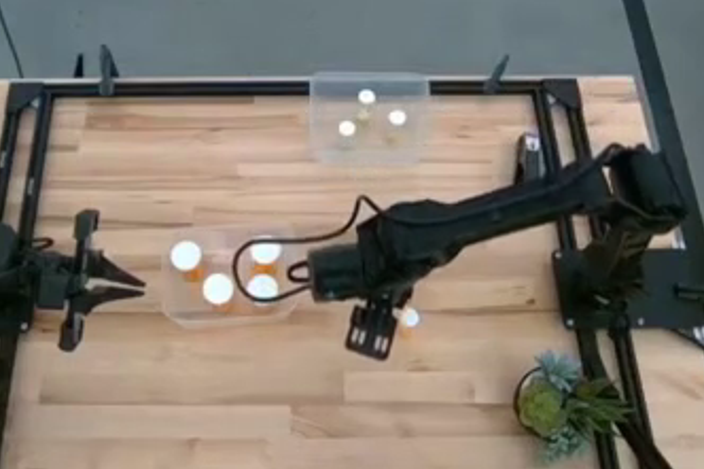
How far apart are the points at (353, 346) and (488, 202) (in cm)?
26.3
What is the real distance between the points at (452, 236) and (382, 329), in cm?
20.4
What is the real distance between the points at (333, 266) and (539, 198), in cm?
22.7
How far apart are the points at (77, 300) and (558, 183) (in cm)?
59.5
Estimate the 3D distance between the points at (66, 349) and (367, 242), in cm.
41.4
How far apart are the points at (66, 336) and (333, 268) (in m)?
0.367
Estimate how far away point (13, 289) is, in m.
0.866
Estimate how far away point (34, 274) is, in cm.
85.7
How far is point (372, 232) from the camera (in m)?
0.758
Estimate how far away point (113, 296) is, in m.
0.882
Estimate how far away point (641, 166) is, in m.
0.690
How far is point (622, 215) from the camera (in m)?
0.664
